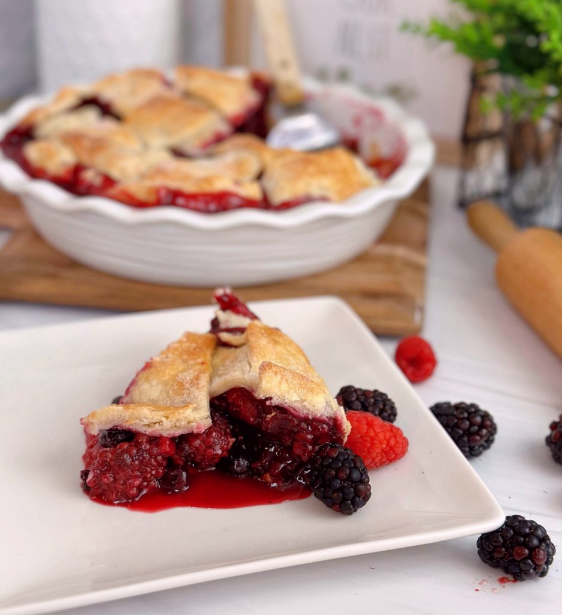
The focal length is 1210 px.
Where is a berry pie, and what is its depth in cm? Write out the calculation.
Position in the image: (218, 419)
Edges: (87, 441), (334, 400)
Span in the image = sqrt((334 - 87)**2 + (441 - 400)**2) = 250 px
True span ~ 9.2 cm
Distance from the camera = focal length * true span / span in the image = 1210 * 9.2 / 250 = 44.5 cm
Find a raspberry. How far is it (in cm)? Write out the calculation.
Position in the image: (126, 466)
Edges: (83, 484), (174, 448)
Span in the image = sqrt((174 - 83)**2 + (484 - 448)**2) = 98 px
True span ~ 3.5 cm
Distance from the camera = focal length * true span / span in the image = 1210 * 3.5 / 98 = 43.2 cm
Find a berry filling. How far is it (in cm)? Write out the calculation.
Position in the image: (216, 447)
Edges: (80, 475), (336, 429)
Span in the image = sqrt((336 - 80)**2 + (475 - 429)**2) = 260 px
True span ~ 9.5 cm
Distance from the camera = focal length * true span / span in the image = 1210 * 9.5 / 260 = 44.2 cm
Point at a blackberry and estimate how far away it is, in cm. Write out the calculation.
Position in the image: (517, 548)
Edges: (477, 540), (553, 555)
Span in the image = sqrt((553 - 477)**2 + (555 - 540)**2) = 77 px
True span ~ 2.7 cm
Distance from the camera = focal length * true span / span in the image = 1210 * 2.7 / 77 = 42.4 cm
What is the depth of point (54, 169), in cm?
62.0
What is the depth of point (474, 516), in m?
0.418
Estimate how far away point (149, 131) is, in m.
0.684
